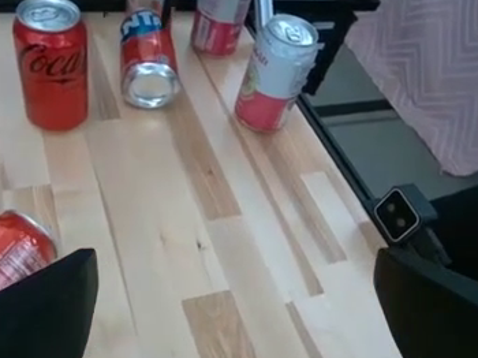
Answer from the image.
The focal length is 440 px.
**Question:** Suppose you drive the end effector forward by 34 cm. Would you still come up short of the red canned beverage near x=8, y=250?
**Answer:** no

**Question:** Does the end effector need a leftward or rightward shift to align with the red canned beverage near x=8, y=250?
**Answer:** left

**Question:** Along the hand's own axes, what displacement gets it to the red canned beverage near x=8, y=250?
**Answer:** left: 14.2 cm, down: 8.8 cm and forward: 17.8 cm

